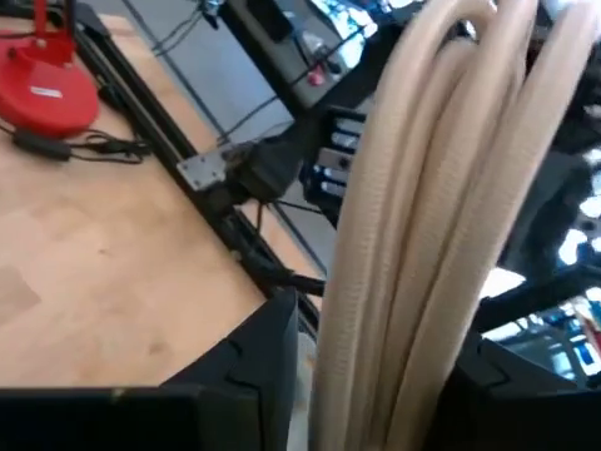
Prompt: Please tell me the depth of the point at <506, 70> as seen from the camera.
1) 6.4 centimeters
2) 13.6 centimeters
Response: 1

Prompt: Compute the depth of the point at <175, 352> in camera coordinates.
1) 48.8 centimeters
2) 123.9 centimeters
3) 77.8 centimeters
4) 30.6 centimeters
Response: 1

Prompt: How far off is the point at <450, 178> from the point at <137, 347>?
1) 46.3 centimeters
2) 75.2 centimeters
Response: 1

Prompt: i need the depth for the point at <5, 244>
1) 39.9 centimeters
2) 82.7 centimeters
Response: 1

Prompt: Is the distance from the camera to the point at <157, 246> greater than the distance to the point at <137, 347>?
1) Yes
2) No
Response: 1

